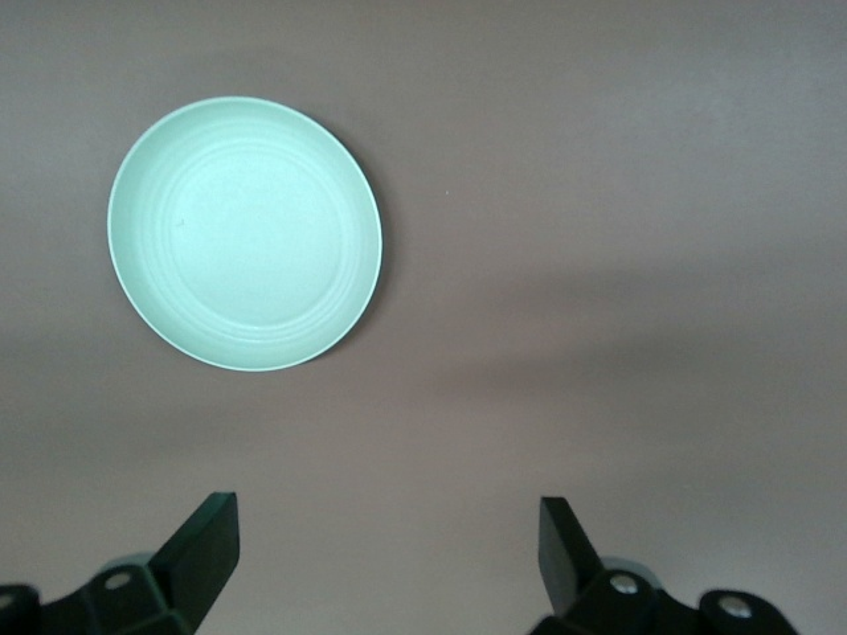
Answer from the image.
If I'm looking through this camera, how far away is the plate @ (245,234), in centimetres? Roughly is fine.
44 cm
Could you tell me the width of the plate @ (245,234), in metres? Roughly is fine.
0.23 m
